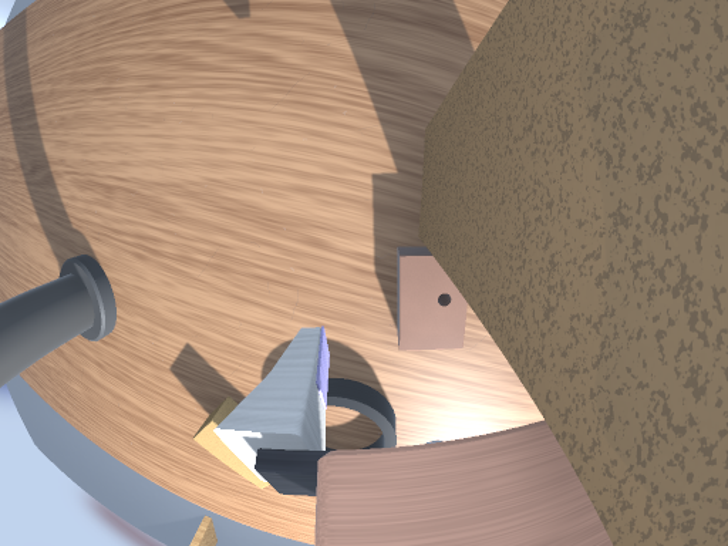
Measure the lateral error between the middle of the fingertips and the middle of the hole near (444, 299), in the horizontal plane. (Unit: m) 0.02
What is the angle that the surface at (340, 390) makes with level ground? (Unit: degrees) 89
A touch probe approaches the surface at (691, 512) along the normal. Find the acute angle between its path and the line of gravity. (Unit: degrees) 90
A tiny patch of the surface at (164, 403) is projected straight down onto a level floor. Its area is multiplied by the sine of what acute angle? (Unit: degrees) 90
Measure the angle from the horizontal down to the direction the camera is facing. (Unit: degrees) 75
